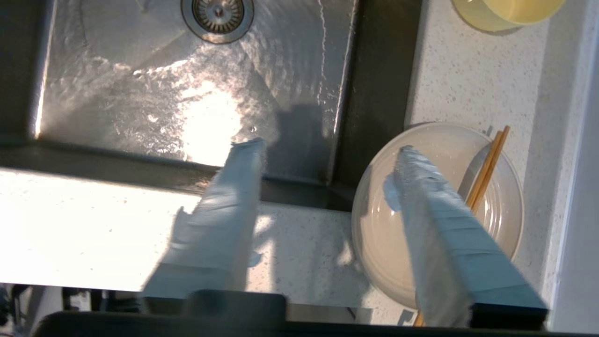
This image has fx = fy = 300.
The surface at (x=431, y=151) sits 310 mm from the camera.
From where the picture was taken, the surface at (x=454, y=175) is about 314 mm away.
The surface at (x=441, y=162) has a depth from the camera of 313 mm.
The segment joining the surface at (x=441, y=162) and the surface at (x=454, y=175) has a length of 19 mm.
